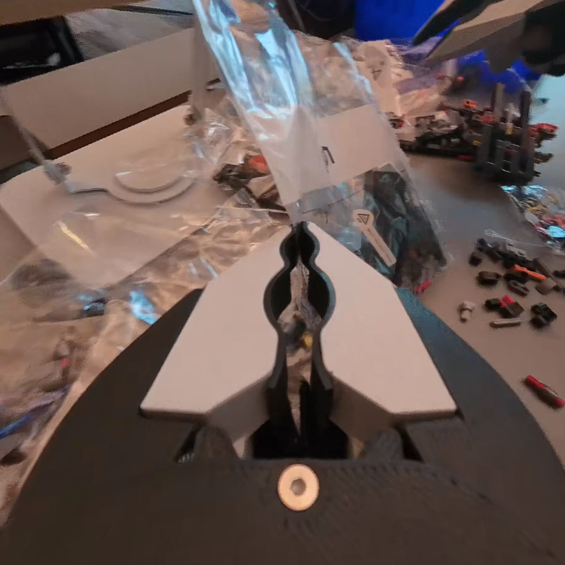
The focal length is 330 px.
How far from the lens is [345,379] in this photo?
0.230 ft

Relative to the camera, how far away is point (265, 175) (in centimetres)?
29.6

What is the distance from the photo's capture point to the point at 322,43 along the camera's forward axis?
414mm

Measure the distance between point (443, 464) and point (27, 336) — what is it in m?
0.21

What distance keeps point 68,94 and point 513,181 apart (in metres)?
0.52

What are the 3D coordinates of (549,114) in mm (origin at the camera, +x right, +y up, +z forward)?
(357, 224, 396)

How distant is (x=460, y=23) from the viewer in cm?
22.2

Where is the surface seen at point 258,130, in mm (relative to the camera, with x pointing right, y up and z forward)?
(-8, 58, 121)

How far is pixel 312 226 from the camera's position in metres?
0.12

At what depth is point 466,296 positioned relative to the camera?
25.0 cm

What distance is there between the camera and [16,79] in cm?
96.4

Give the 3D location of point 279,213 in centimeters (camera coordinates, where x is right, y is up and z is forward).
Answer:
(0.0, 6.2, 28.4)

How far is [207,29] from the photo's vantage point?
0.385 ft

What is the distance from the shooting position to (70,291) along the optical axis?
0.22 m

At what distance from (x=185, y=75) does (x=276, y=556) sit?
0.51 meters

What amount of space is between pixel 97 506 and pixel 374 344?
5.8cm
